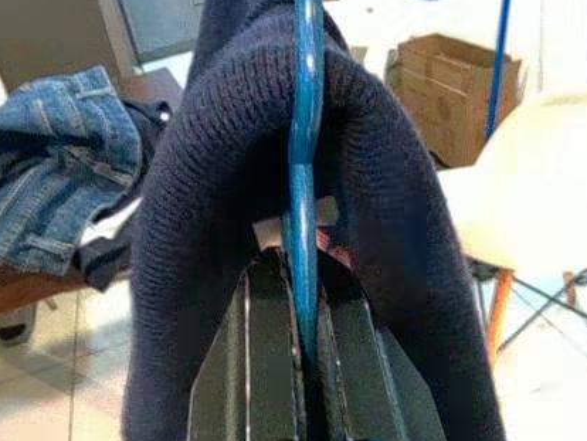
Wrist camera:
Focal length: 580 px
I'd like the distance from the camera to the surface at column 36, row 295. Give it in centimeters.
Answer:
About 68.3 cm
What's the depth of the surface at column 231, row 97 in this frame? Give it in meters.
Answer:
About 0.086 m
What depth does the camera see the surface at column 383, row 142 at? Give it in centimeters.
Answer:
About 9.3 cm
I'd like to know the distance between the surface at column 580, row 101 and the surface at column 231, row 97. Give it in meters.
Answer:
About 0.736 m
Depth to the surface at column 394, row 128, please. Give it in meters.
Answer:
About 0.092 m
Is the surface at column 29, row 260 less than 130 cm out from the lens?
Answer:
Yes
